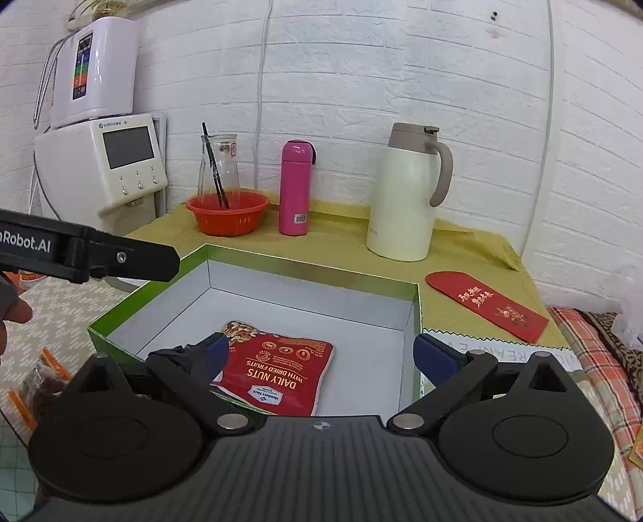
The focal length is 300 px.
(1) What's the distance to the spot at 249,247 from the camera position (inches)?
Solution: about 21.9 in
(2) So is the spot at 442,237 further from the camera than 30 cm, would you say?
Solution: yes
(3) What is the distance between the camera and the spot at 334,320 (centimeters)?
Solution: about 36.9 cm
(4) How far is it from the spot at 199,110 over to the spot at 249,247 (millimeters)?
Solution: about 424 mm
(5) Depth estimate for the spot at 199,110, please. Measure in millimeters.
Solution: about 665 mm
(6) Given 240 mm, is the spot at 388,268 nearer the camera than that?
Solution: no
